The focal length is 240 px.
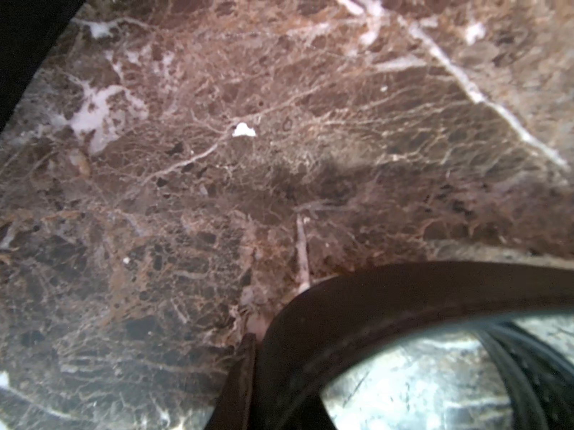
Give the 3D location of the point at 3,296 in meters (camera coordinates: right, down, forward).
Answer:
(-0.110, 0.030, 0.085)

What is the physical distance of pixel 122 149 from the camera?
88 mm

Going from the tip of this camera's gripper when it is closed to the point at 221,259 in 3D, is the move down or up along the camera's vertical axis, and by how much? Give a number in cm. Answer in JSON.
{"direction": "up", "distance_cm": 3.3}

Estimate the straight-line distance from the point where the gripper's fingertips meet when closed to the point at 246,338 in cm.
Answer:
1.3

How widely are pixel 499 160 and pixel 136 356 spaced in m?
0.147

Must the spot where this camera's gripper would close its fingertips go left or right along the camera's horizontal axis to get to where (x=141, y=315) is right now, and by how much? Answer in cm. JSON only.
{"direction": "left", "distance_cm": 4.7}

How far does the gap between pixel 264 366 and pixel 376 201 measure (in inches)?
2.54

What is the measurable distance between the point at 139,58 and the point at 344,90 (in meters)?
0.079

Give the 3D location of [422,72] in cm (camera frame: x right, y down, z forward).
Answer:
(4.8, -4.9, 9.1)

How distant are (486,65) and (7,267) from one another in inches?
7.59

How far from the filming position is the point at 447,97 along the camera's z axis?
91mm

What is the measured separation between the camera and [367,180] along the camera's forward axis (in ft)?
0.297

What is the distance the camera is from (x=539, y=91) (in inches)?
3.59

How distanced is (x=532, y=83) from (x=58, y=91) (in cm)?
17.5

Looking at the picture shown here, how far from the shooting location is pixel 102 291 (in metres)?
0.088

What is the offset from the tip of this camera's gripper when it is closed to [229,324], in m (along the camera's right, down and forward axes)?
(-0.013, -0.011, -0.009)

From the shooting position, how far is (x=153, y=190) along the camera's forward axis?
0.290ft

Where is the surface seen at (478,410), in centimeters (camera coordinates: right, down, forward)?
(6.9, 6.6, 9.5)

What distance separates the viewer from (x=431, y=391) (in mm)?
93

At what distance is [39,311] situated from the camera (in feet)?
0.285

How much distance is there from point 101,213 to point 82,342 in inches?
1.86

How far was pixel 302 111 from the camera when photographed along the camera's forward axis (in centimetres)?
9.0
